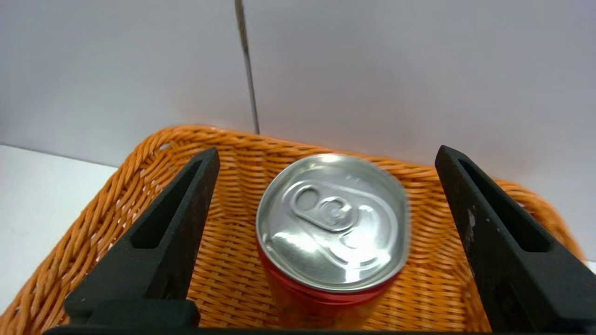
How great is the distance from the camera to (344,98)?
20.2cm

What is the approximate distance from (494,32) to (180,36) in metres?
0.182

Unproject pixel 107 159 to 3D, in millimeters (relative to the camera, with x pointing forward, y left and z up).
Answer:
(322, 207, 11)

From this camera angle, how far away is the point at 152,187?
22.7cm

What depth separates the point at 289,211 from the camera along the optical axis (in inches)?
4.09

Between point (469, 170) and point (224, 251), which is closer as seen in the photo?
point (469, 170)

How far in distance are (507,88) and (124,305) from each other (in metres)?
0.205

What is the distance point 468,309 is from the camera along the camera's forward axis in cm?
21.8

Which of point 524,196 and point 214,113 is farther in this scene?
point 214,113

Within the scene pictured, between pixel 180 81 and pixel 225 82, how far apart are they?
35mm

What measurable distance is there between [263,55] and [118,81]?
0.418 feet

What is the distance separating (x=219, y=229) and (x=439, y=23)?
0.729ft

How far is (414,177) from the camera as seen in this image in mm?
208

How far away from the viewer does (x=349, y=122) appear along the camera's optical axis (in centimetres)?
21.5

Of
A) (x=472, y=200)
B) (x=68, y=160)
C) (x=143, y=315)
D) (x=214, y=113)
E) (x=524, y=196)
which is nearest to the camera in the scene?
(x=143, y=315)

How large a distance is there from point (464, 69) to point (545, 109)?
0.181 feet

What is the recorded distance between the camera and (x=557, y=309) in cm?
5.9

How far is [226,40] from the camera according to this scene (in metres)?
0.189

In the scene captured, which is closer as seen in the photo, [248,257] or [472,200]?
[472,200]

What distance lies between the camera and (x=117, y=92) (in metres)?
0.245

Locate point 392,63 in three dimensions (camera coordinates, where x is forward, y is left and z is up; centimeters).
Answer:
(17.7, -5.4, 6.3)

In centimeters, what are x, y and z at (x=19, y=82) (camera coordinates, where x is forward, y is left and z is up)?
(26.1, 24.4, 7.6)

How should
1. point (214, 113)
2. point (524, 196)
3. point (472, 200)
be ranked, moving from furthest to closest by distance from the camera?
point (214, 113), point (524, 196), point (472, 200)
